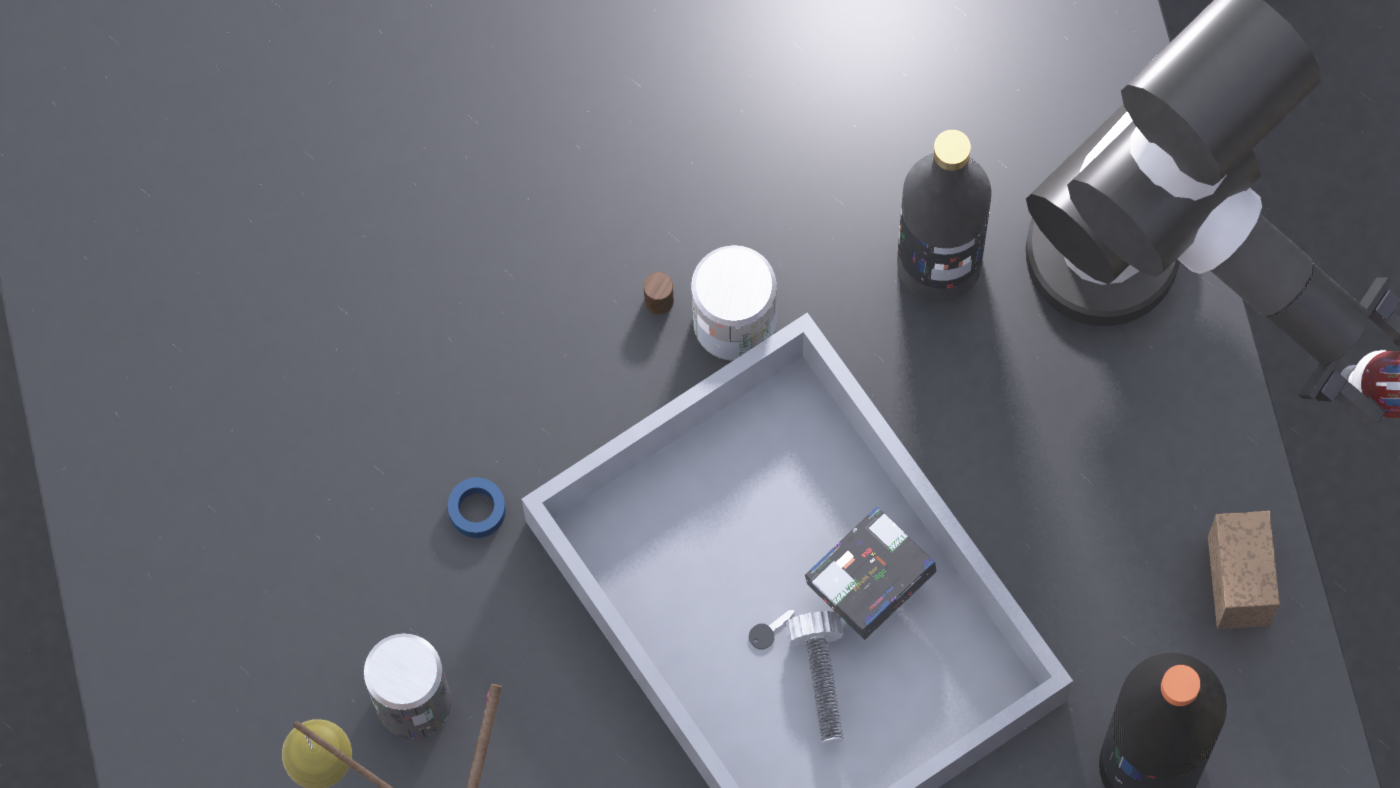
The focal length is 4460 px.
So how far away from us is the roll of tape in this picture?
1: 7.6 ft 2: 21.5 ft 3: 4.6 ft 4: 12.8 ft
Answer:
4
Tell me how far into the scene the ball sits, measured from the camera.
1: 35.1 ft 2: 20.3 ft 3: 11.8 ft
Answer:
3
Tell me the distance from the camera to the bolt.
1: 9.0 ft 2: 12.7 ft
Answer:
2
